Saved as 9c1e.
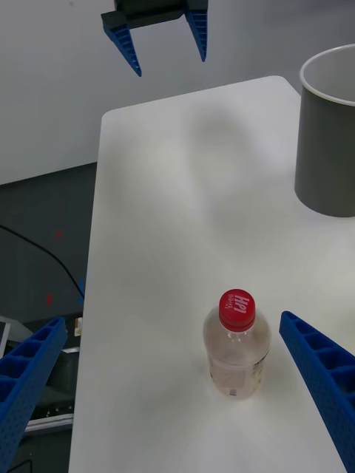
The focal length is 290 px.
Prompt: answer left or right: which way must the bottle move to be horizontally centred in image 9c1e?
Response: left

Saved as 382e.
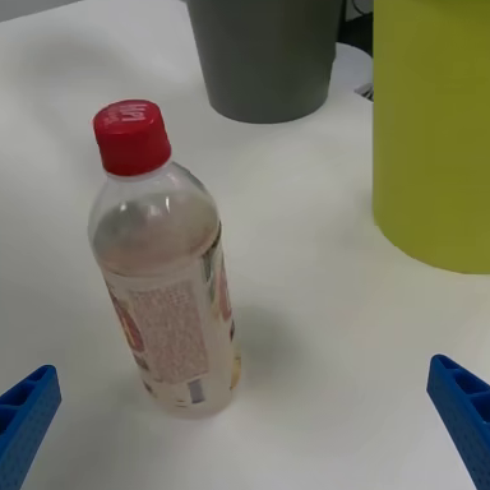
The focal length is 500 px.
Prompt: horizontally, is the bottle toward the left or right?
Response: left

